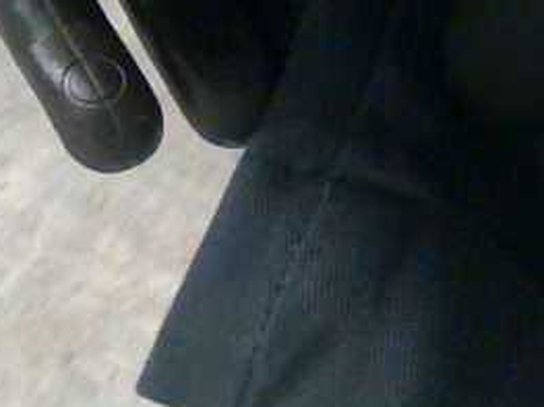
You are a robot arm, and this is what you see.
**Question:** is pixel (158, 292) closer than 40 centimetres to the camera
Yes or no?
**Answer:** No.

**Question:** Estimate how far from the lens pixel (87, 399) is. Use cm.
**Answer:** Roughly 52.3 centimetres.

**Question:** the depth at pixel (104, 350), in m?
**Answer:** It's roughly 0.529 metres from the lens.

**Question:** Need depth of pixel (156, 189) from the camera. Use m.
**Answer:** It's roughly 0.550 metres from the lens.

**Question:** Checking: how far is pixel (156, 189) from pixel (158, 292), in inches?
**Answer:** I get 2.7 inches.

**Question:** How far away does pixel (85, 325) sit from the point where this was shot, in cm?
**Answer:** Close to 52.9 centimetres.

